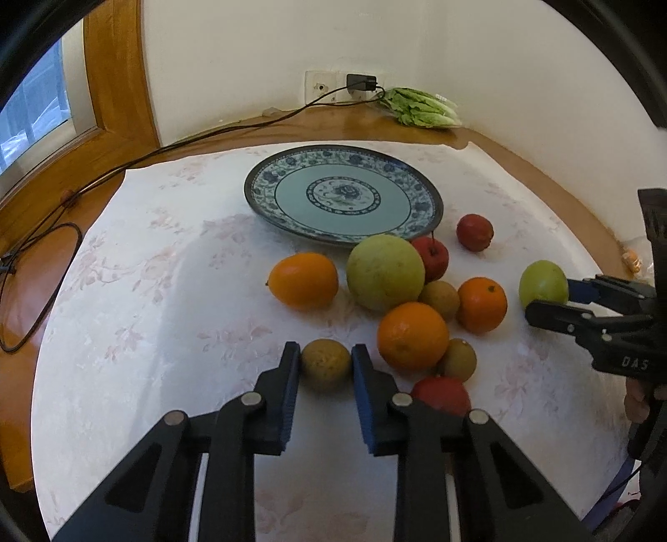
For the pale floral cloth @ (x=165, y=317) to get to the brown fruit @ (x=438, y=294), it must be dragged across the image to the right.
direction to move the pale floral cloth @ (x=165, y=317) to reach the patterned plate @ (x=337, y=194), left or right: right
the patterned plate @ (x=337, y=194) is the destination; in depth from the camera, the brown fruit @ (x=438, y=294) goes farther
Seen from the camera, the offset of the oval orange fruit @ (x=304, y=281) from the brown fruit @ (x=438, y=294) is 7.5 centimeters to the left, 0.7 centimeters up and 0.6 centimeters back.
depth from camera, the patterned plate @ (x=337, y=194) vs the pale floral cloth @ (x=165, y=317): farther
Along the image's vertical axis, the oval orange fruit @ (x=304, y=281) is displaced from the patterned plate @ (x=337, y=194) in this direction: down.
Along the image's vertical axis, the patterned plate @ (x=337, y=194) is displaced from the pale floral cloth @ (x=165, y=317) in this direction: up.
